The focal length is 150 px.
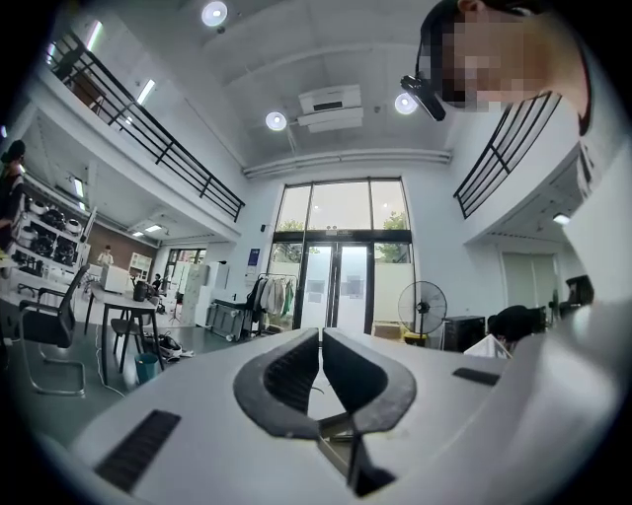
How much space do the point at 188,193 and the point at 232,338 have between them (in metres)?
3.074

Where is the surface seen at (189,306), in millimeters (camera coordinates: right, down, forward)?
(-3451, 1423, 3111)

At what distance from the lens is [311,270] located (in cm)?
343.8

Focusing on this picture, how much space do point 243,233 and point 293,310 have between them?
8.228 feet

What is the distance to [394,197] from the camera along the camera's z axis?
11.474ft

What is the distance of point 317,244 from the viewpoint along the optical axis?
142.02 inches

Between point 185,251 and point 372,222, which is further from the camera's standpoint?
point 185,251

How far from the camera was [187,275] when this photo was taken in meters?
3.665

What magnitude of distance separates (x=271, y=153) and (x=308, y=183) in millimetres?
1879

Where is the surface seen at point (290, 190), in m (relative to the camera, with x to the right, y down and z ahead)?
(-0.846, -1.921, 4.330)

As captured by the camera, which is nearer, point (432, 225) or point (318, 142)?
point (432, 225)

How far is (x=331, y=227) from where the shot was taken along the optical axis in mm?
3598

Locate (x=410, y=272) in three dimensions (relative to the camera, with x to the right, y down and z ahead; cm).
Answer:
(197.9, 42.3, 289.7)

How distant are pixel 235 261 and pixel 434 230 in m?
4.920

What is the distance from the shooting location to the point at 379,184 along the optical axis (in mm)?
3715

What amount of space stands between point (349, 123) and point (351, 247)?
3.073m

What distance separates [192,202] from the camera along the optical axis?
2467 mm

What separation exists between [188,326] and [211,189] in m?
3.380

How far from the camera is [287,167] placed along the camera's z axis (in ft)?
12.764

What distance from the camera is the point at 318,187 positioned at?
4123mm

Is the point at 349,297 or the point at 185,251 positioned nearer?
the point at 349,297
